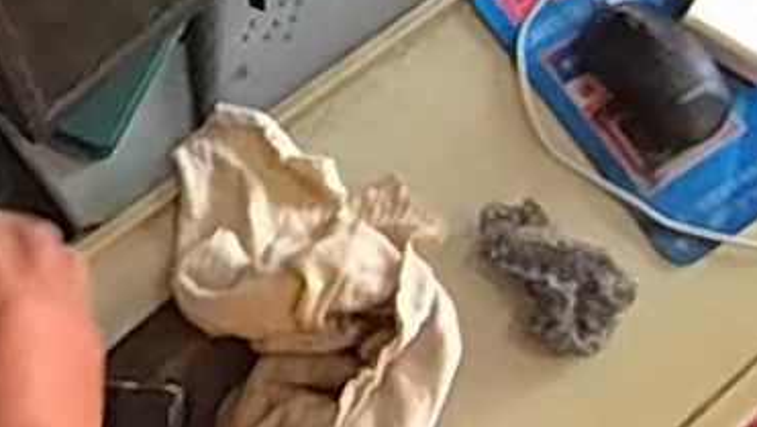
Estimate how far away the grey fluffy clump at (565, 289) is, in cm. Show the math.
Edge pixels: (476, 222), (621, 321)
Physical size ≈ 9.7 cm
Size in the image = √((621 − 476)² + (321 − 222)²) = 176 px
Focal length ≈ 1300 px
Distance from the camera = focal length × physical size ÷ size in the image = 1300 × 9.7 ÷ 176 = 71.6 cm
